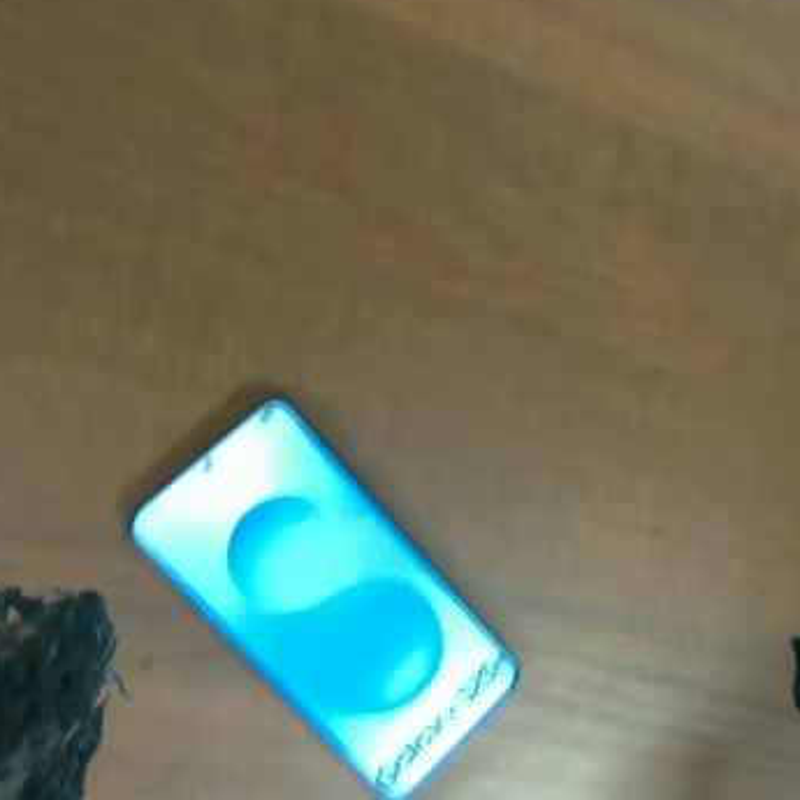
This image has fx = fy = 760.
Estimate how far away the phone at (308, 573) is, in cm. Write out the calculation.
Actual size: about 15.6 cm
Edges: (198, 459), (465, 736)
Apparent size = sqrt((465 - 198)^2 + (736 - 459)^2) = 385 px
Depth = focal length * actual size / apparent size = 760 * 15.6 / 385 = 30.8 cm
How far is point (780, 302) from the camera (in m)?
0.377
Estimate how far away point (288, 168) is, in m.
0.307
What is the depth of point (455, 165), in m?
0.329
